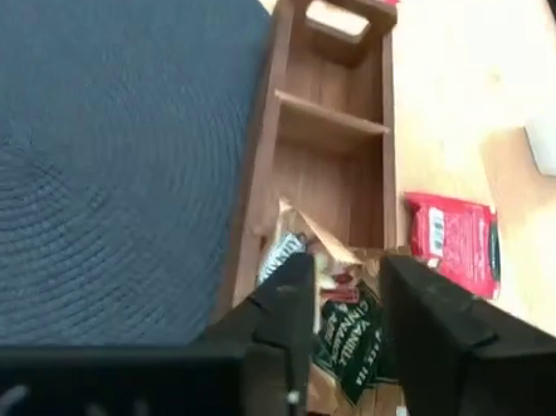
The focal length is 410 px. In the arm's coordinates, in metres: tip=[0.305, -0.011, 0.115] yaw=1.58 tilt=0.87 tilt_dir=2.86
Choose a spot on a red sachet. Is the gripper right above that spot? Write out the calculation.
Red sachet: at (454, 228)
Where the gripper would land: (254, 327)
Offset right in the picture ≈ 0.130 m
Offset up in the picture ≈ 0.070 m
Picture right, in the arm's axes = (cos(yaw), sin(yaw)) = (cos(1.58), sin(1.58)) = (-0.009, 1.000)
Picture up, in the arm's axes = (-sin(yaw), cos(yaw)) = (-1.000, -0.009)
Move = offset right · picture right + offset up · picture up = 0.130 · (-0.009, 1.000) + 0.070 · (-1.000, -0.009) = (-0.071, 0.129) m
Target = tip + move = (0.305, -0.011) + (-0.071, 0.129) = (0.234, 0.118) m
Distance to move = √((-0.071)² + 0.129²) = 0.147 m
Lined up (within 0.02 m)? 0.147 ≥ 0.02, so no
